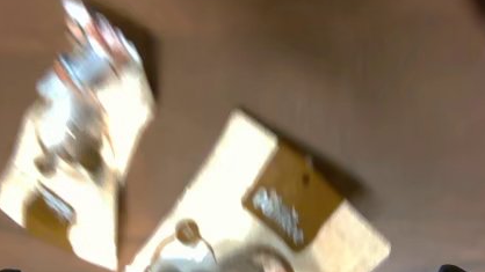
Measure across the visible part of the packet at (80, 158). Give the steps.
Real span ≈ 20.3 cm
Edge pixels: (51, 243), (123, 36)
Span in pixels = √((123 − 51)² + (243 − 36)²) = 219 px
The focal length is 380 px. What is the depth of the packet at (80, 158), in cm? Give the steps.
Distance from the camera = focal length × real span ÷ span in pixels = 380 × 20.3 ÷ 219 = 35.2 cm
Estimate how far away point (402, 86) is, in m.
0.289
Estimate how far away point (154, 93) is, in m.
0.346
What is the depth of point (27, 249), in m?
0.395
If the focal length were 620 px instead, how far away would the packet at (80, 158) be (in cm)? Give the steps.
Distance from the camera = focal length × real span ÷ span in pixels = 620 × 20.3 ÷ 219 = 57.5 cm
